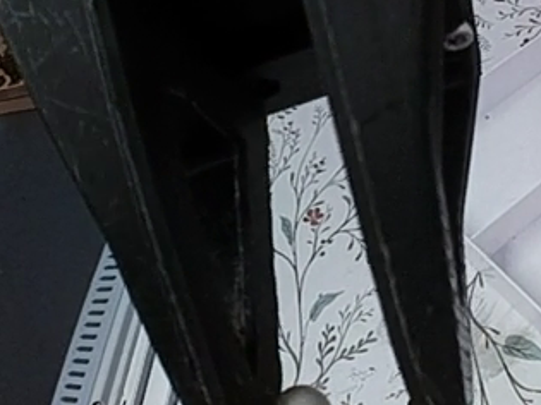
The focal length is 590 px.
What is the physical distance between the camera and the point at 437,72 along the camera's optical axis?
0.213ft

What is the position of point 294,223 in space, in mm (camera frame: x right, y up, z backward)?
(18, -16, -441)

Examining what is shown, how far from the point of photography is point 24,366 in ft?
1.514

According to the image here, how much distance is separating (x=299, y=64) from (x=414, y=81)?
0.191 ft

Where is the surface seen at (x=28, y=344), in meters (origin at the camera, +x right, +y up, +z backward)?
(-0.212, -0.126, -0.476)

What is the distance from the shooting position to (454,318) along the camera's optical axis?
6.5cm

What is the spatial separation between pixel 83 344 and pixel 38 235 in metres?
0.161

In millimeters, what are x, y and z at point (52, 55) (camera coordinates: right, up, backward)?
(-32, 20, -79)

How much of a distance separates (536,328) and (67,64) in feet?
1.016

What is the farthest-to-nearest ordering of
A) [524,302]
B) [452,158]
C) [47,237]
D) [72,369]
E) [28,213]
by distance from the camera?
1. [28,213]
2. [47,237]
3. [72,369]
4. [524,302]
5. [452,158]

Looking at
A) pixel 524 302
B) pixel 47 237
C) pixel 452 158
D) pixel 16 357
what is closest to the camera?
pixel 452 158

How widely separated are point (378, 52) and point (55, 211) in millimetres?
563

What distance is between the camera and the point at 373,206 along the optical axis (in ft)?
0.215

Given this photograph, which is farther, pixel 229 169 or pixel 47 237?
pixel 47 237

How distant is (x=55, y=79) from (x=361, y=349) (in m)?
0.310

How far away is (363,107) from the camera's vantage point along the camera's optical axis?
6.5 cm

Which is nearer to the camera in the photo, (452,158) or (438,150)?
(438,150)

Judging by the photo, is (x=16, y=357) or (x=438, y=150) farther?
(x=16, y=357)

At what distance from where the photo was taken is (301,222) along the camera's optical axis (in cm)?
44.0

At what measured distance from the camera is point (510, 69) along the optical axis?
416 mm

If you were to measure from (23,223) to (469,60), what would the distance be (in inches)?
22.67

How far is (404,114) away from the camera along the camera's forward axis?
64 mm

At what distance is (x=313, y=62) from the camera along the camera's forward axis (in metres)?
0.118
